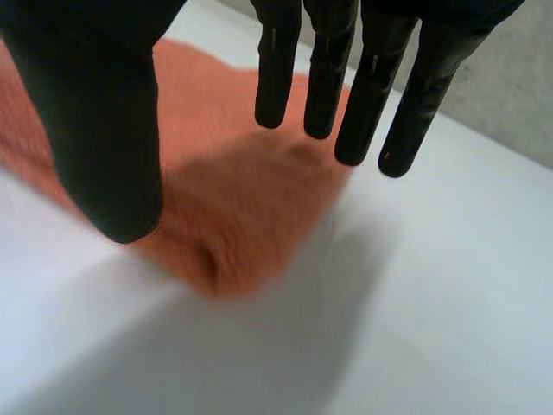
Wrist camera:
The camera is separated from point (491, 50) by 0.525 metres.
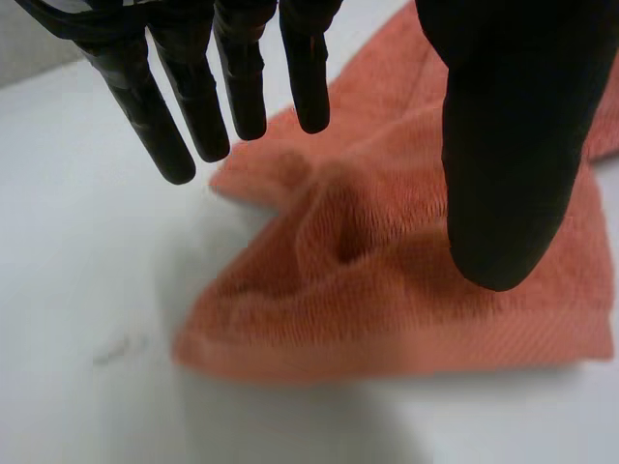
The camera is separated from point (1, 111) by 0.468 metres.
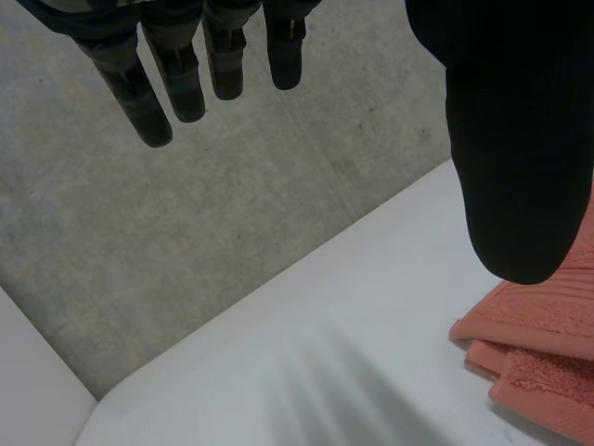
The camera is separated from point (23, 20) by 0.563 metres.
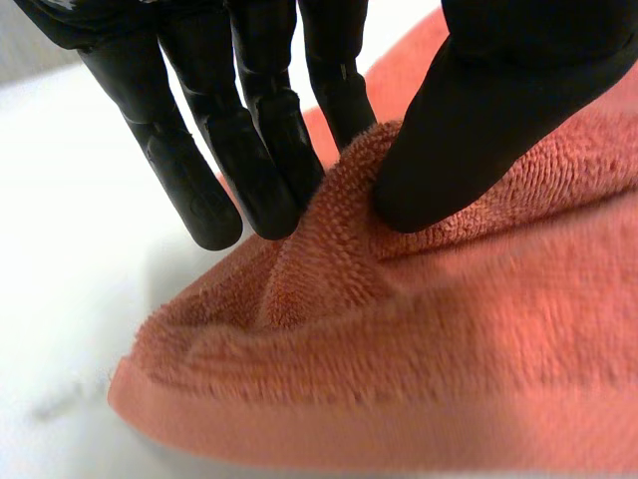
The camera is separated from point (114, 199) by 0.233 metres.
